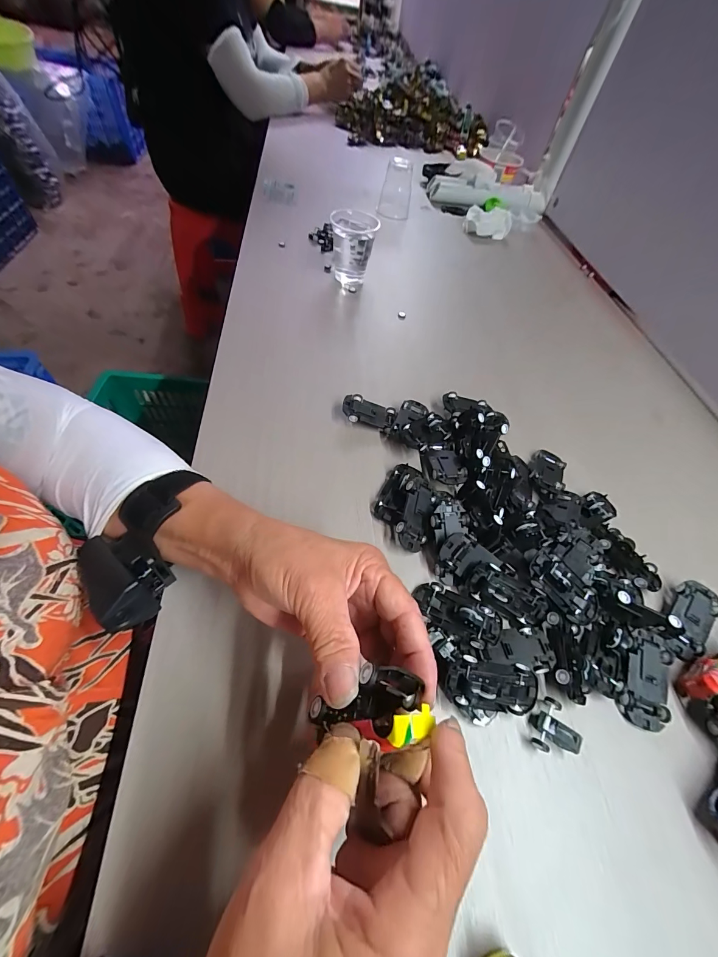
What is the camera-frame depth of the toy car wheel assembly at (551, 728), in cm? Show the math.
Edge pixels: (548, 696), (548, 752)
True span parallel to the image plane: about 3.7 cm
Span in pixels = 752 - 696 = 56 px
Focal length: about 350 px
Depth = focal length * true span / span in pixels = 350 * 3.7 / 56 = 23.1 cm
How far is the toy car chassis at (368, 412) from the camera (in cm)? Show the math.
Edge pixels: (342, 403), (393, 423)
True span parallel to the image plane: about 5.7 cm
Span in pixels = sqrt((393 - 342)^2 + (423 - 403)^2) = 55 px
Depth = focal length * true span / span in pixels = 350 * 5.7 / 55 = 36.3 cm
